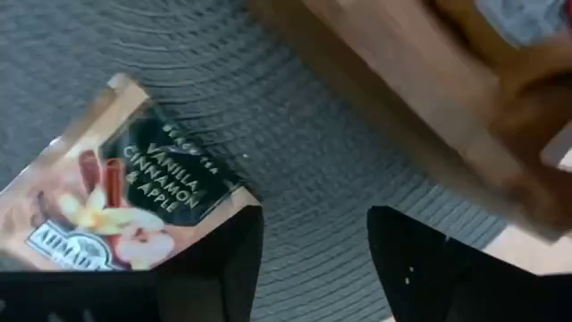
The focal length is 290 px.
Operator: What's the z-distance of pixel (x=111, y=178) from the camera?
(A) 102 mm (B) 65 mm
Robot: A
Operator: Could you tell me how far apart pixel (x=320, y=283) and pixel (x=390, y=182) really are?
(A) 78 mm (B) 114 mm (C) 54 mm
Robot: C
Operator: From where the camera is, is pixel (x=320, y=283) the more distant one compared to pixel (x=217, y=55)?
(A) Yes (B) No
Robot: A
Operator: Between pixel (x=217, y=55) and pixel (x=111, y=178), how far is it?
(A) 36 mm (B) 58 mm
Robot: B
